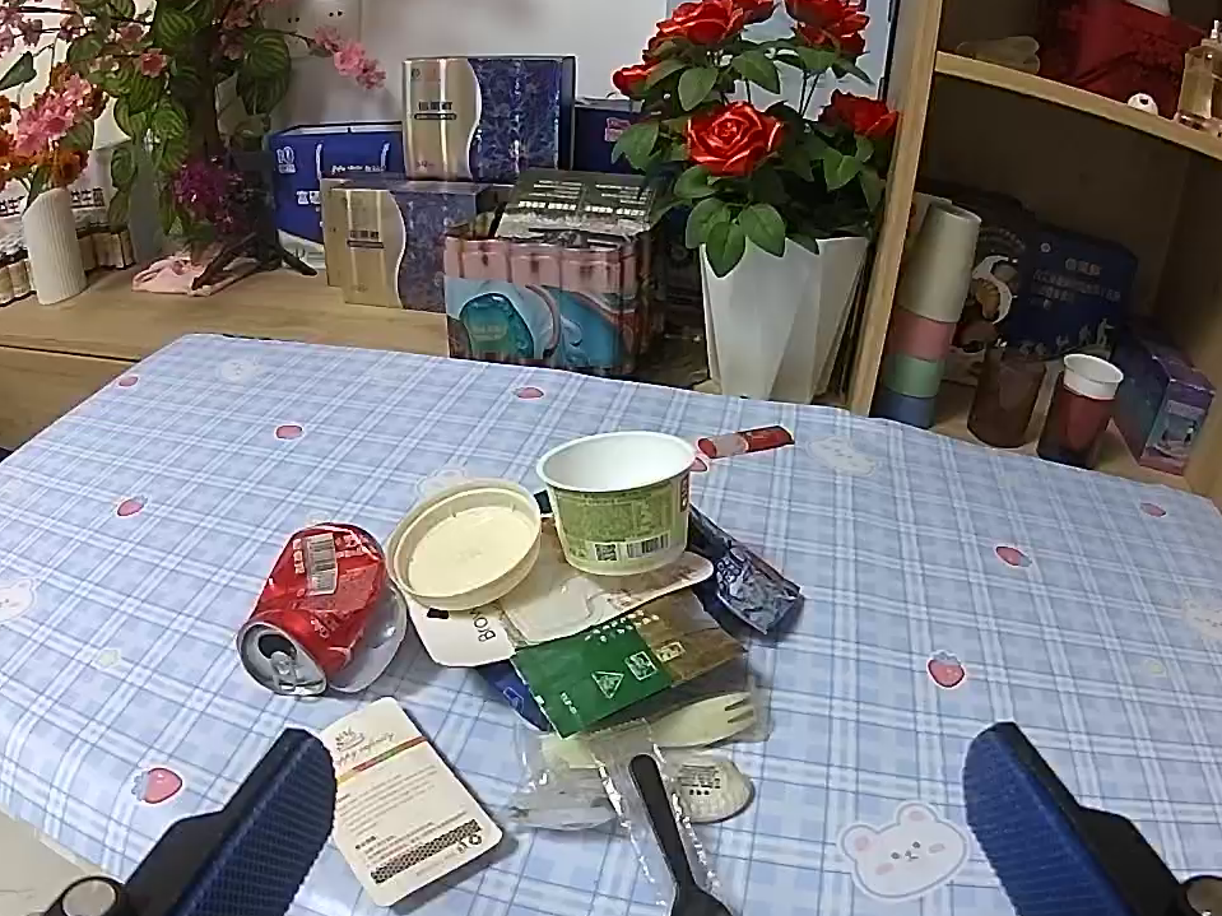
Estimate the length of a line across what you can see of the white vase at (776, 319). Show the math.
Real size ≈ 13.9 cm
Opposite edges: (706, 319), (846, 319)
Apparent size = 846 - 706 = 140 px
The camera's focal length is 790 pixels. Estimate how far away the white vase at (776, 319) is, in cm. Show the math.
Depth = focal length × real size / apparent size = 790 × 13.9 / 140 = 78.4 cm
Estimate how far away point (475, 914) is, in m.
0.316
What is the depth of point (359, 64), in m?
0.873
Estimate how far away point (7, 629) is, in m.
0.410
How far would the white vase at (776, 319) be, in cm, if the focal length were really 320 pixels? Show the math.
Depth = focal length × real size / apparent size = 320 × 13.9 / 140 = 31.8 cm
